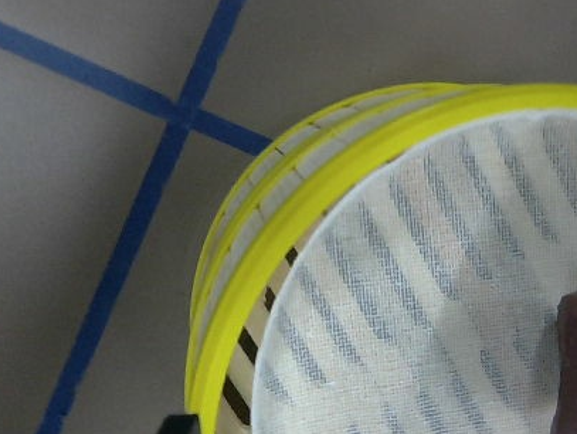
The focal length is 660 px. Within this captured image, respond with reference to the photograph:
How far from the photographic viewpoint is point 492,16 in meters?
0.30

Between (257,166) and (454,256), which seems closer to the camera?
(454,256)

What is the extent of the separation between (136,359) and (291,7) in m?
0.18

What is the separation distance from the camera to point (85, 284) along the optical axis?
0.31 meters

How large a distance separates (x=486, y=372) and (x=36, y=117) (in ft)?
0.70

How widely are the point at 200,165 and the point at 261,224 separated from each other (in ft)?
0.34

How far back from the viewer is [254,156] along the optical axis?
0.30 meters

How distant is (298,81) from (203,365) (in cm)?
14.9

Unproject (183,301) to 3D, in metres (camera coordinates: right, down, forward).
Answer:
(-0.048, 0.039, 0.313)

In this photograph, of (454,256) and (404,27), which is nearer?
(454,256)

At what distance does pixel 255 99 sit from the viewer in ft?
0.98

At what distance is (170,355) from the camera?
12.51 inches

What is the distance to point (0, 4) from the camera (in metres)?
0.28

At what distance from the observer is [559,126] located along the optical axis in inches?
8.55

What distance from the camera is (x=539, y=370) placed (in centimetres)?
24.3

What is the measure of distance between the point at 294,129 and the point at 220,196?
1.82 inches

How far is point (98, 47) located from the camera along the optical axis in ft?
0.94

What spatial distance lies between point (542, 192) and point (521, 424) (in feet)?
0.29

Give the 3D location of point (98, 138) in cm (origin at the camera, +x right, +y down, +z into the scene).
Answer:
(-8.3, -3.5, 29.5)

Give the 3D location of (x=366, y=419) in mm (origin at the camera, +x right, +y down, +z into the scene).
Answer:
(28, 73, 239)
